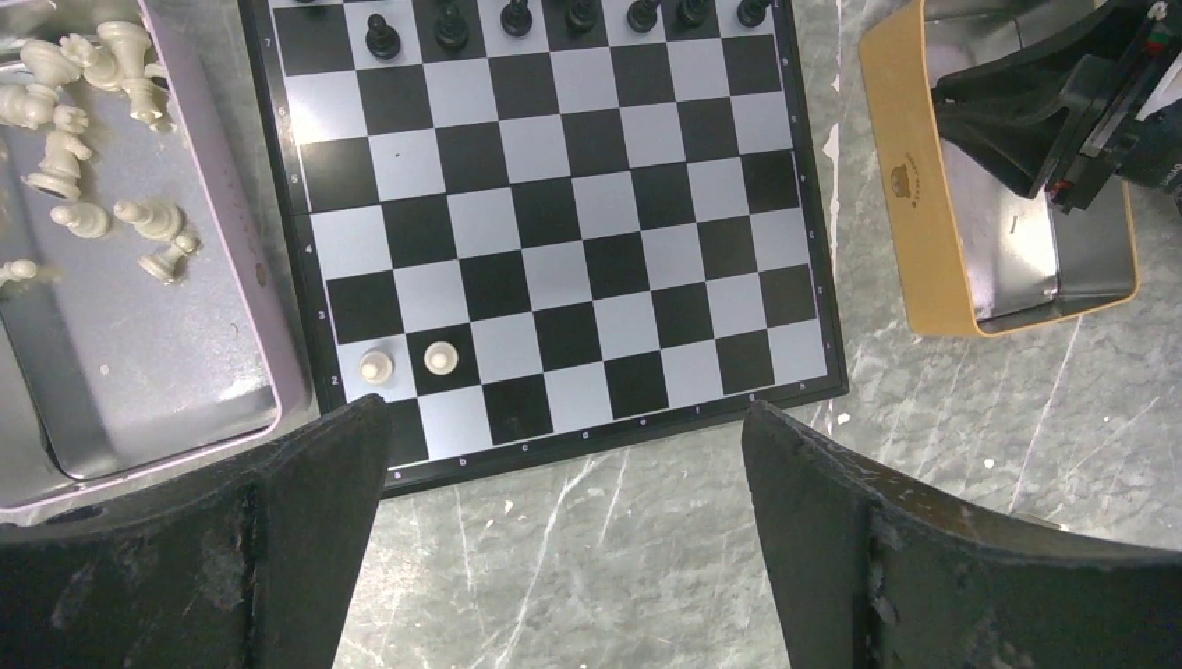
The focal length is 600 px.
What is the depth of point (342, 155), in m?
0.286
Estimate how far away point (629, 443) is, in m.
0.321
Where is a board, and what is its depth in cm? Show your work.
Pixel: (552, 198)
Opposite edges: (291, 252), (810, 151)
Apparent size = sqrt((810 - 291)**2 + (252 - 151)**2) = 529 px
True size ~ 27.8 cm
Depth = focal length * true size / apparent size = 600 * 27.8 / 529 = 31.5 cm
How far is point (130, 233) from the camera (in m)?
0.281
